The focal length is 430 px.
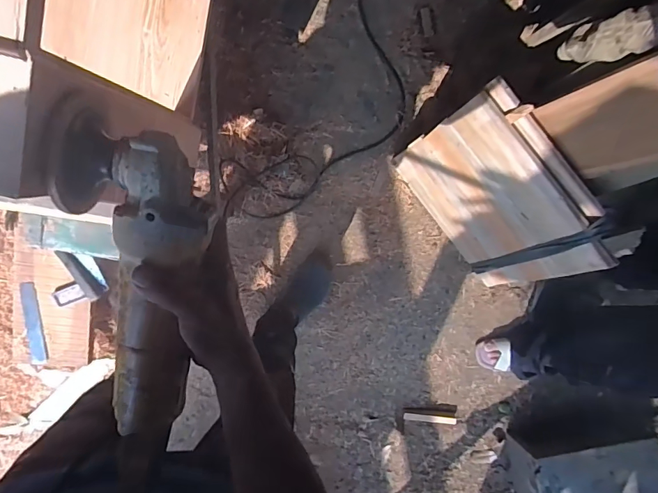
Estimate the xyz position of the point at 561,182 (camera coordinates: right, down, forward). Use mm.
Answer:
(486, -133, 907)

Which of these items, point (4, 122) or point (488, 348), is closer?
point (4, 122)

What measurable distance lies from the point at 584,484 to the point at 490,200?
0.86 metres

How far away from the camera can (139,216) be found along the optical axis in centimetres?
31.5

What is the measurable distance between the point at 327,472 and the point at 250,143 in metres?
0.99

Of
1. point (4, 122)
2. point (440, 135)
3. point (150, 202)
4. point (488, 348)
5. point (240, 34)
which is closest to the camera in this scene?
point (4, 122)

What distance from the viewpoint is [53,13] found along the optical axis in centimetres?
66.3

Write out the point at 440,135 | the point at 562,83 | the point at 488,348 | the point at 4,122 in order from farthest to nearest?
the point at 488,348 → the point at 440,135 → the point at 562,83 → the point at 4,122

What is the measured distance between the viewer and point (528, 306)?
4.248 feet

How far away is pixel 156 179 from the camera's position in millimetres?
313

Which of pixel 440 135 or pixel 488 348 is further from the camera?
pixel 488 348

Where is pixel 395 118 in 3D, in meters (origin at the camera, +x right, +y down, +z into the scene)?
(0.192, -0.370, 1.246)

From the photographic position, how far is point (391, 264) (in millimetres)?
1268

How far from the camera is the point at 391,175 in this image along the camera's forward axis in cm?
127.1

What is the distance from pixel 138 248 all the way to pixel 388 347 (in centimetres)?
104.8

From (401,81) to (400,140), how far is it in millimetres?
164

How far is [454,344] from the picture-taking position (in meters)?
1.29

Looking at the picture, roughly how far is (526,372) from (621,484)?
34.8cm

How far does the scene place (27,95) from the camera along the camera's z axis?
26.5 cm

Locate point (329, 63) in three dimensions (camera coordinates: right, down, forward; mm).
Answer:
(1, -513, 1215)

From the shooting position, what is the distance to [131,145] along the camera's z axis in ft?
1.01

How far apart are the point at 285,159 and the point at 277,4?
0.42 meters

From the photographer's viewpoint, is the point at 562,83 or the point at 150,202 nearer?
the point at 150,202
